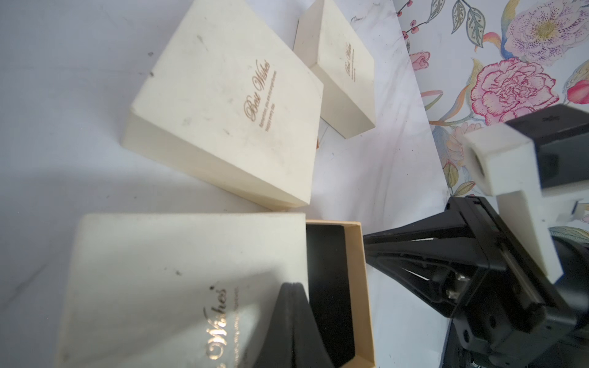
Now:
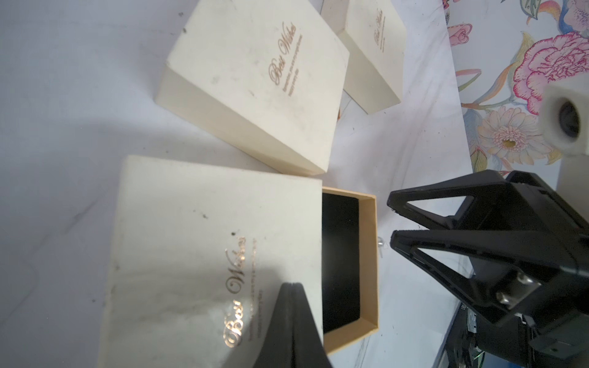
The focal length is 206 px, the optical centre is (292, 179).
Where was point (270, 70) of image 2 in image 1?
[245, 107]
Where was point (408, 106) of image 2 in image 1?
[382, 128]
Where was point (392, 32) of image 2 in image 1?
[361, 63]
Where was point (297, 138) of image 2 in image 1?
[276, 173]
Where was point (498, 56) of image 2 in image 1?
[455, 79]
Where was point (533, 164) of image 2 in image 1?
hidden
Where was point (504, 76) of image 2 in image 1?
[463, 96]
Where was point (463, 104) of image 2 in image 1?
[430, 121]
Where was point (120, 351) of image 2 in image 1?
out of view
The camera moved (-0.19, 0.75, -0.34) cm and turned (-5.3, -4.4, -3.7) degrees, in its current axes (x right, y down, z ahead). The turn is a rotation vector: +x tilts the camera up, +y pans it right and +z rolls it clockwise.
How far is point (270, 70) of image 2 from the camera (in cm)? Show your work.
Match in image 1: (245, 107)
Lens distortion: small, but non-square pixels can throw off triangulation
Estimated depth ≈ 10.4 cm
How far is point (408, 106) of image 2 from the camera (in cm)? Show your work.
Match in image 1: (382, 128)
Lens distortion: small
With the camera's turn undone = (382, 128) rotated by (5.3, 4.4, 3.7) degrees = (408, 112)
Parallax in y = 112 - 106 = 6 px, too small to triangulate
Estimated depth ≈ 30.0 cm
